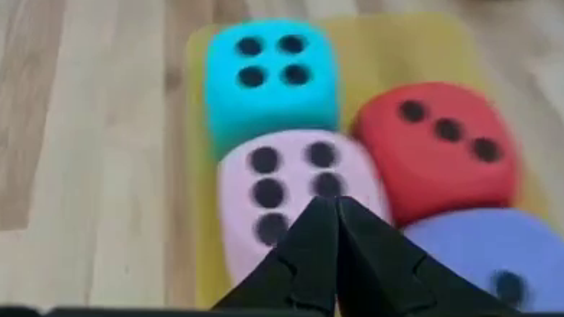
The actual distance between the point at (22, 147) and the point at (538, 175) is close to 14.7 in.
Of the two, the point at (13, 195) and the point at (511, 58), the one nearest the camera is the point at (13, 195).
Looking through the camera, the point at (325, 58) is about 11.0 in away.
